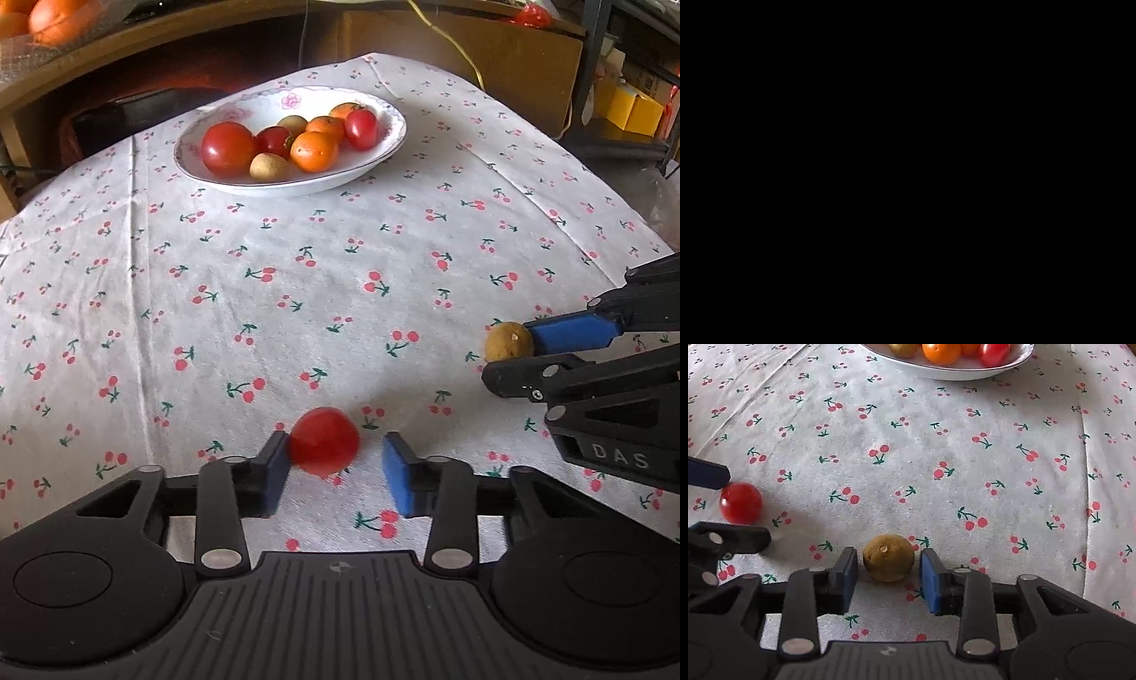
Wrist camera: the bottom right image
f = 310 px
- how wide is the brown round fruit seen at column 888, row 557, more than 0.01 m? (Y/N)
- Y
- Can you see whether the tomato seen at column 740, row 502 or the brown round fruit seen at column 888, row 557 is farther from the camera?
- The farther one is the tomato.
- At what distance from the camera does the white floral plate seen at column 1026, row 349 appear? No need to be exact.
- I'd say 25 cm.
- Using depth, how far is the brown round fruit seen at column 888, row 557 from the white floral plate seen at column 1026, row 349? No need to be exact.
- Somewhere around 23 cm.
